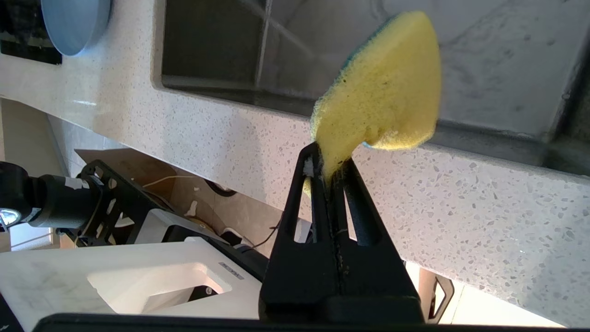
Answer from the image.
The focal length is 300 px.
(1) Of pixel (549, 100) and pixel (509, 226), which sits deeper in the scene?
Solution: pixel (549, 100)
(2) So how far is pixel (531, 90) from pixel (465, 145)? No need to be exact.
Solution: approximately 185mm
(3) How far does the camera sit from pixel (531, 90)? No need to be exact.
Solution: approximately 360mm
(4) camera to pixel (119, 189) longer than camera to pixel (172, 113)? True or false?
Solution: true
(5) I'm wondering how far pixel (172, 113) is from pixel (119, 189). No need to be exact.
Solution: approximately 219mm
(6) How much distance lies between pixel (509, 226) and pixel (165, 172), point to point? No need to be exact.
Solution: approximately 1741mm
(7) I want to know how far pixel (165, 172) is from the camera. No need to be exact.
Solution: approximately 1698mm
